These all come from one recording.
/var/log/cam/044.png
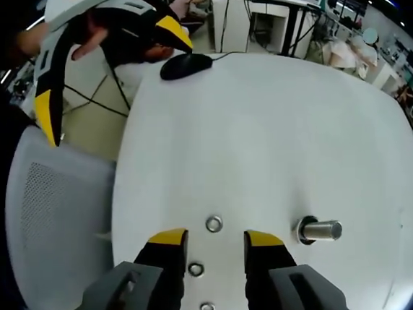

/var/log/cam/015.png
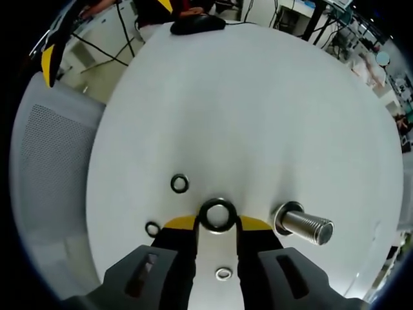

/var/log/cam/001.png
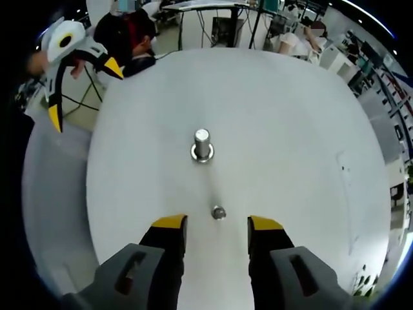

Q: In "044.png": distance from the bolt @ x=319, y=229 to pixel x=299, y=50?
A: My estimate is 2050 millimetres.
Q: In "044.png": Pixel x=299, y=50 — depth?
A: Pixel x=299, y=50 sits about 1268 millimetres away.
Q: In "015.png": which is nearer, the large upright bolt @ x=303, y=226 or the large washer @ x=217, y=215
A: The nearer one is the large upright bolt.
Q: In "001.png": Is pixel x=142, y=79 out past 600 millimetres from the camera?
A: No.
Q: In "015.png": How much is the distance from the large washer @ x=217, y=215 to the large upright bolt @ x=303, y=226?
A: approx 77 millimetres
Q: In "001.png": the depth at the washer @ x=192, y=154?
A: Roughly 209 millimetres.
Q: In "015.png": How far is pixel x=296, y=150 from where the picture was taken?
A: The camera is 131 millimetres from pixel x=296, y=150.
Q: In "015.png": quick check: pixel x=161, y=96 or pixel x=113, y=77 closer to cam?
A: That would be pixel x=161, y=96.
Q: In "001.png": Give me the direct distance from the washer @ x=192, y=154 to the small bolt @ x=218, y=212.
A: Close to 95 millimetres.
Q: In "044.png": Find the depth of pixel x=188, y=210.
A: Somewhere near 168 millimetres.
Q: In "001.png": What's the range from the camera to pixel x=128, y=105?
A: Looks like 257 millimetres.
